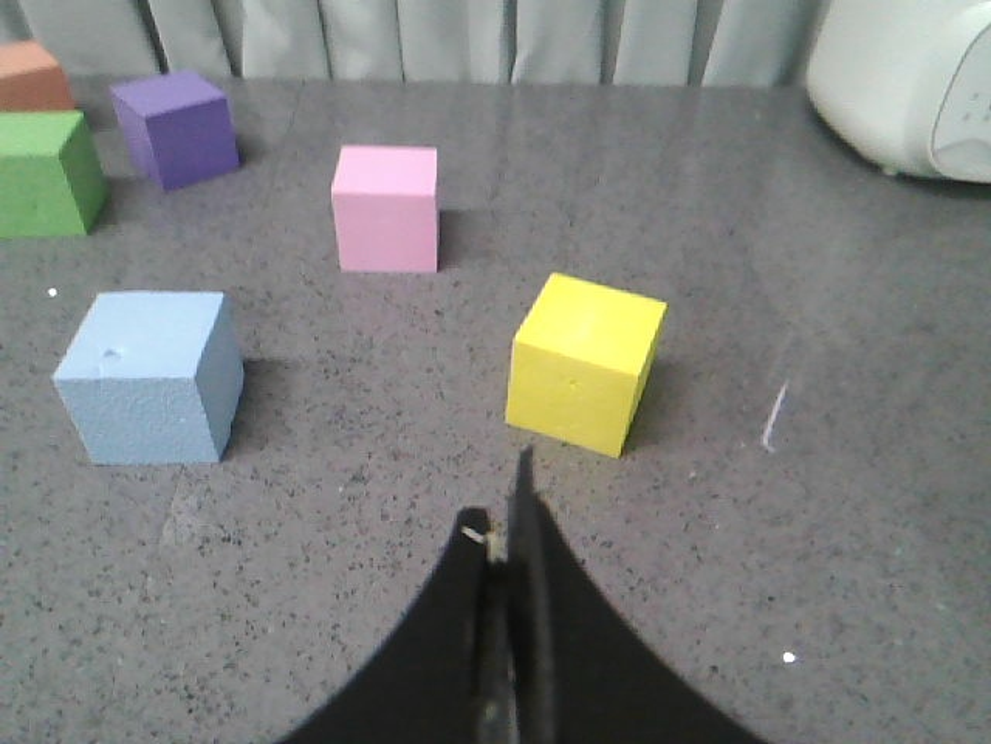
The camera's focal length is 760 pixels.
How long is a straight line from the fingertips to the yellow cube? 0.251 m
